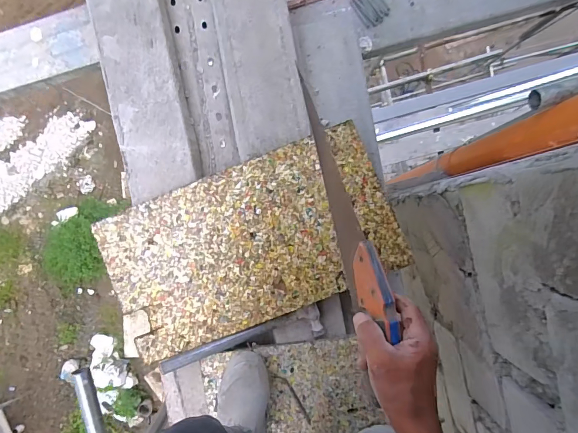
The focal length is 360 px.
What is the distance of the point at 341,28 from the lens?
0.853m

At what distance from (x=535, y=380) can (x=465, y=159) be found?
2.550ft

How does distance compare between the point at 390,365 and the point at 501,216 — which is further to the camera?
the point at 501,216

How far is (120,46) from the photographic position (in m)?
0.775

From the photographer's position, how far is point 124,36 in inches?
30.64

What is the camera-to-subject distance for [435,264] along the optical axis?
1133 millimetres

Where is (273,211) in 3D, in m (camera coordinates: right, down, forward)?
(-0.036, -0.007, 0.749)

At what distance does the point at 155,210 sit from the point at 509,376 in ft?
2.909

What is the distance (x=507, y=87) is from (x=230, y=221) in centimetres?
241.8

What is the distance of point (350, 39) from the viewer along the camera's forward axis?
84.7 centimetres

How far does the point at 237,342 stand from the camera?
0.728 meters

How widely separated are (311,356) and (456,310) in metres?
0.550

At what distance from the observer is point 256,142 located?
0.777 m

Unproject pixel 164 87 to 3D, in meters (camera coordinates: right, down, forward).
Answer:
(-0.266, -0.269, 0.776)

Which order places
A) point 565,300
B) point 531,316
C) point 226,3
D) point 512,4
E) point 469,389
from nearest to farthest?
point 565,300
point 531,316
point 226,3
point 512,4
point 469,389

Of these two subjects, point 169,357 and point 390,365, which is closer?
point 390,365

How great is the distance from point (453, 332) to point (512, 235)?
54.7 centimetres

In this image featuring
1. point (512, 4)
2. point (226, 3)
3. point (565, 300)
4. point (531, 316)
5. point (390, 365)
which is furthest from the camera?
point (512, 4)

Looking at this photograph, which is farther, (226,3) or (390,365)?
(226,3)

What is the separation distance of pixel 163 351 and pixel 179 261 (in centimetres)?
19.2

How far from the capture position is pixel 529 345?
72.4 cm

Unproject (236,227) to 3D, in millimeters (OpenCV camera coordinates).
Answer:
(-111, 26, 743)

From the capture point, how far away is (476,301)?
0.924 meters
